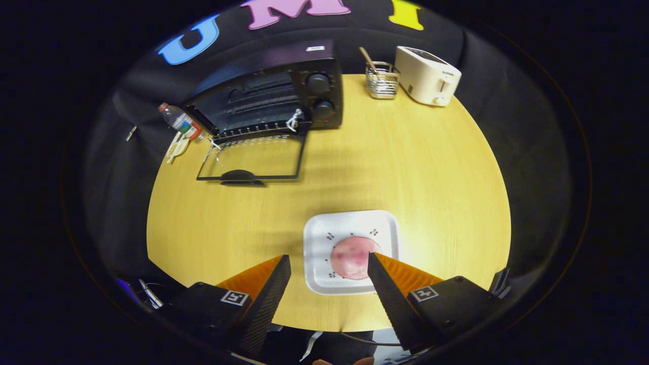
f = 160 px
Q: Which one's nearer, the point at (214, 170) or the point at (295, 281)?
A: point at (295, 281)
Q: Give the pixel coordinates of the white square plate.
A: (322, 238)
Q: Checking: how far is the round wooden table at (431, 167) from the point at (381, 250) (m)? Digits only.
A: 0.208
